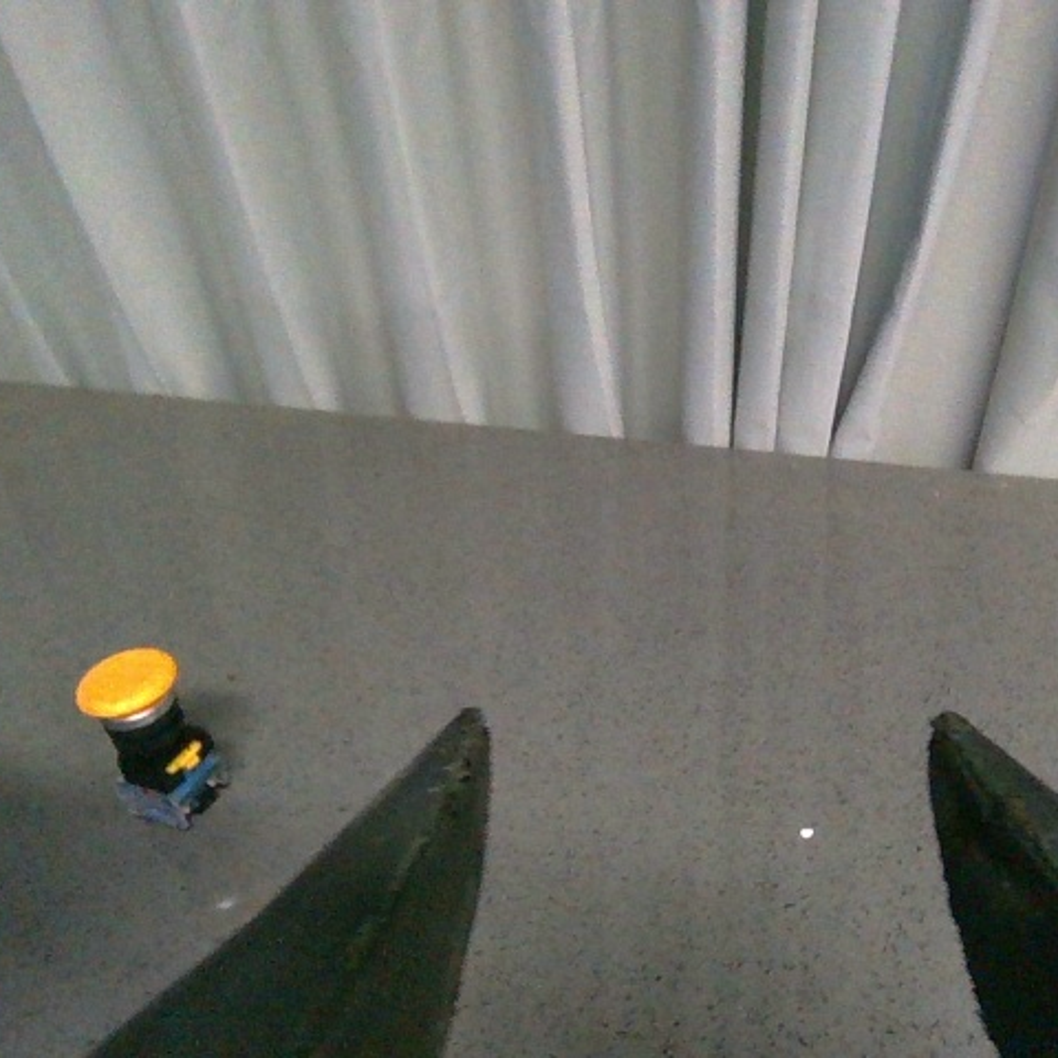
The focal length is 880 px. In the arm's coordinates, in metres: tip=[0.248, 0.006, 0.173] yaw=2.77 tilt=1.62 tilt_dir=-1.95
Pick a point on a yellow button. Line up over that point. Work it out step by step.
Yellow button: at (131, 682)
Spot straight below the gripper: below the image
Error right in the image ≈ -0.218 m
Error up in the image ≈ 0.210 m
Image right, in the arm's axes = (cos(yaw), sin(yaw)) = (cos(2.77), sin(2.77)) = (-0.932, 0.363)
Image up, in the arm's axes = (-sin(yaw), cos(yaw)) = (-0.363, -0.932)
Move = error right × image right + error up × image up = -0.218 × (-0.932, 0.363) + 0.210 × (-0.363, -0.932) = (0.127, -0.275) m
Target = tip + move = (0.248, 0.006) + (0.127, -0.275) = (0.375, -0.269) m
Length of the move = √(0.127² + (-0.275)²) = 0.303 m
Lined up to begin with (within 0.02 m)? 0.303 ≥ 0.02, so no
